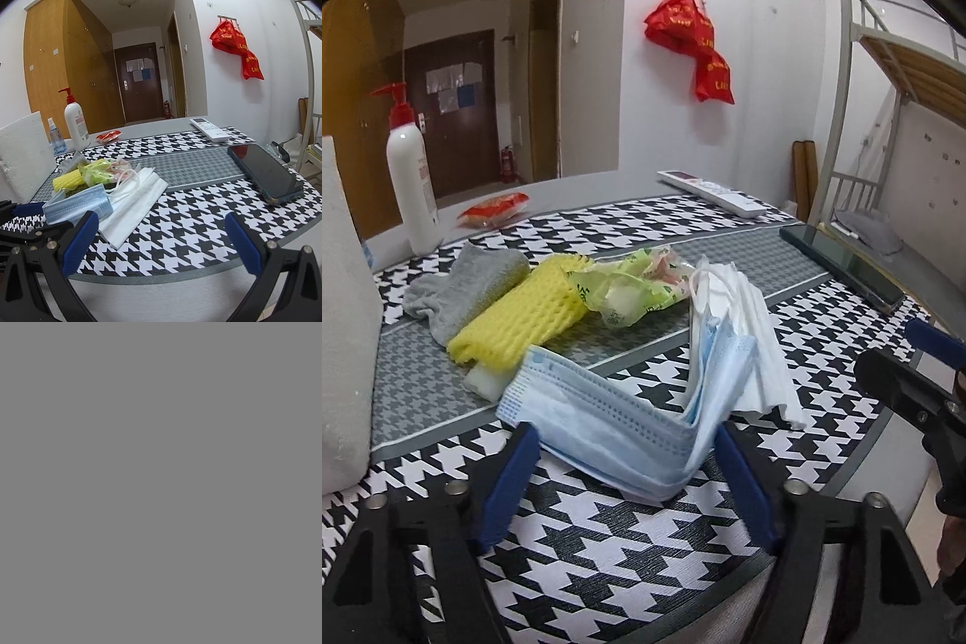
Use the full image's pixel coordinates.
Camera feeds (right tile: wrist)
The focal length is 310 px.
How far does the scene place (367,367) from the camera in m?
0.132

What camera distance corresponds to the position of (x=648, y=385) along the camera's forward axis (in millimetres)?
160

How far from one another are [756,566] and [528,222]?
354 millimetres

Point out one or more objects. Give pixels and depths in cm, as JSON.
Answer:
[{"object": "blue masks", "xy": [623, 421], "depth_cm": 10.3}, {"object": "white masks", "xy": [747, 347], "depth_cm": 14.3}, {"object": "table", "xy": [623, 570], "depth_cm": 8.9}]

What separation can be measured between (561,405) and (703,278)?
0.424ft

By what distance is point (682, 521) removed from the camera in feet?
0.349

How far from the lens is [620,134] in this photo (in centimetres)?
114.9

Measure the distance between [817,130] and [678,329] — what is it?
8.029 ft

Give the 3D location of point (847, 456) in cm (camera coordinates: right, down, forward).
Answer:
(11.5, 7.1, 12.9)

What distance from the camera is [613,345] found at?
0.181m

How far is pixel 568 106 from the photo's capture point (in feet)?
4.766

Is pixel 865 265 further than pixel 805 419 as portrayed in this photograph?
Yes

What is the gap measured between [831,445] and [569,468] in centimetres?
13.9

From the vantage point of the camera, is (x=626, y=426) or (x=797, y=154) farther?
(x=797, y=154)

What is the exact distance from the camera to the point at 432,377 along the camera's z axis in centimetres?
14.9

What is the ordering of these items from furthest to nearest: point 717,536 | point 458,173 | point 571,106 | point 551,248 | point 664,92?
point 458,173, point 571,106, point 664,92, point 551,248, point 717,536

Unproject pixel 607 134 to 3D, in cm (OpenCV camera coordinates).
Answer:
(-15.5, -88.5, 122.3)

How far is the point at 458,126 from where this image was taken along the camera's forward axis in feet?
8.012
